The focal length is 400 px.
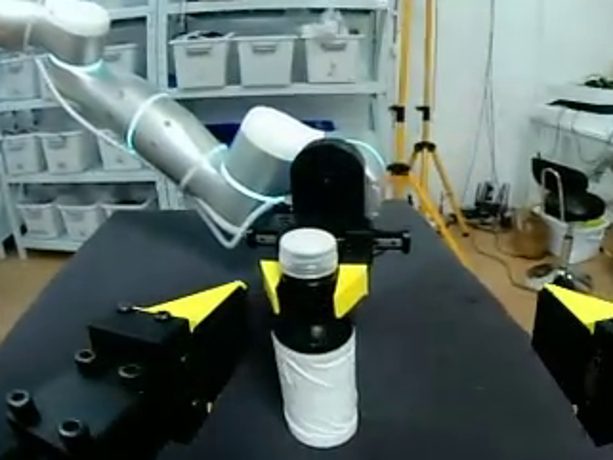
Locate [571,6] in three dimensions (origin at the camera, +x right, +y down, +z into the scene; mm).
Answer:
(1844, -1549, 2060)

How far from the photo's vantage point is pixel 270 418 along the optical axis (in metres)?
0.370

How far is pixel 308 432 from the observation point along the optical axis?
32.2 cm

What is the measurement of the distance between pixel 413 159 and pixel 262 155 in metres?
1.844

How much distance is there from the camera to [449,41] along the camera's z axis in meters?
2.186

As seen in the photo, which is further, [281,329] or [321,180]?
[321,180]

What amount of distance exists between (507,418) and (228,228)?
0.421 meters

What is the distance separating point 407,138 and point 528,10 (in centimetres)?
125.0

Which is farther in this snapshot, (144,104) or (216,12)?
(216,12)

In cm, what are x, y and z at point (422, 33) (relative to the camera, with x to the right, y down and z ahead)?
(66.0, -115.1, 208.6)

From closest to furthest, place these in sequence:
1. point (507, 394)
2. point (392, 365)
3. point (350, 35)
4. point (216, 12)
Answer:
point (507, 394) → point (392, 365) → point (350, 35) → point (216, 12)

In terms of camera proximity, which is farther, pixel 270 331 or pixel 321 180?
pixel 270 331

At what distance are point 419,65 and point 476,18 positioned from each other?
544 mm

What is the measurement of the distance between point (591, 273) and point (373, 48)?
1671mm

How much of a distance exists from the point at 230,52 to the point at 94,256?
140.9 cm

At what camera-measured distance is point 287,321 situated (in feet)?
0.931

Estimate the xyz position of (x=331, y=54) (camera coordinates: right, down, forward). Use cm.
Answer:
(9.8, -82.1, 176.6)

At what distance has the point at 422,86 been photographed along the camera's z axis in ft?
7.236

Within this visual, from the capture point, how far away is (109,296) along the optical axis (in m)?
0.553

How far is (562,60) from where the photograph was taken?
2.220 meters

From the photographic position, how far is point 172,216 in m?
0.835

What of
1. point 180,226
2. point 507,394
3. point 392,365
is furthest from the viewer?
point 180,226

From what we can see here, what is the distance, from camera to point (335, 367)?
0.290 metres
